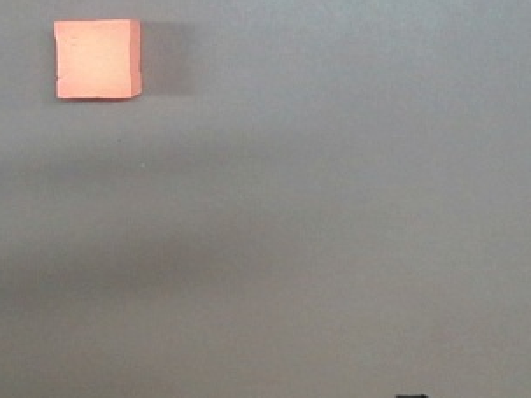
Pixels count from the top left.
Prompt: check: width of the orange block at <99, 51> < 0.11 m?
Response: Yes

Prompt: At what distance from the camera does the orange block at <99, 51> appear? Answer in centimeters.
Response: Somewhere near 53.5 cm.

